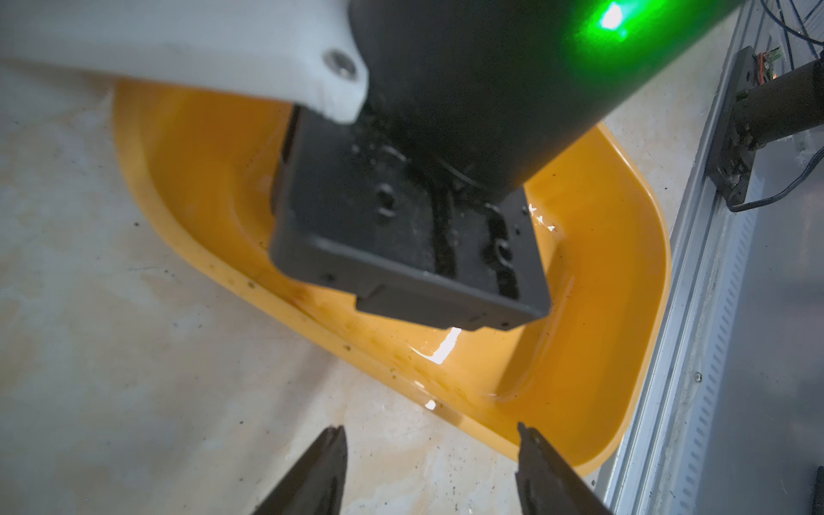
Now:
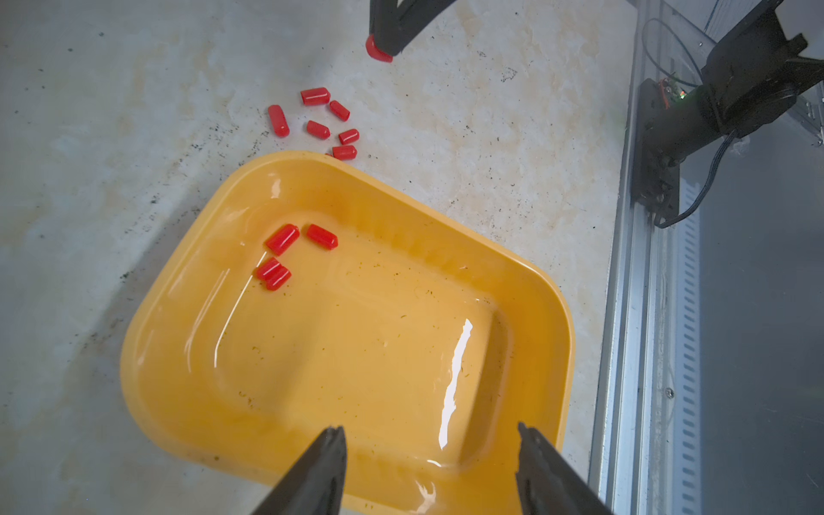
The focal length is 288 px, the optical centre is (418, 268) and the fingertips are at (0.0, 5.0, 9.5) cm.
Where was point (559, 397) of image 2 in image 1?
[640, 352]
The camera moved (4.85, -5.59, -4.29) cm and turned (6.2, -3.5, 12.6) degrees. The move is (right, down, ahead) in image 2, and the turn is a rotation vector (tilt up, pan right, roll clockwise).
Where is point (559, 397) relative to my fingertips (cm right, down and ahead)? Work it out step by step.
Match in image 1: (640, 352)
Lens distortion: small
Without the rotation = (640, 352) rotated by (-6.2, 3.5, -12.6) degrees = (695, 335)
Disparity in x = 695 - 559 = 136 px
Pixels from centre = 695 - 418 = 277 px
Depth = (focal length · move right - pixels from centre · move ahead) / disparity = (288 · 4.85 - 277 · (-4.29)) / 136 = (1396.8 - (-1188.33)) / 136 = 2585.13 / 136 = 19.0 cm
Right of the camera ≈ 9.3 cm
Down from the camera ≈ 8.0 cm
From the fingertips = (right, down, depth) - fingertips = (9.3, 8.0, 19.0) - (0.0, 5.0, 9.5) = (9.3, 3.0, 9.5) cm
If I closed now, would that point be between the fingertips? no
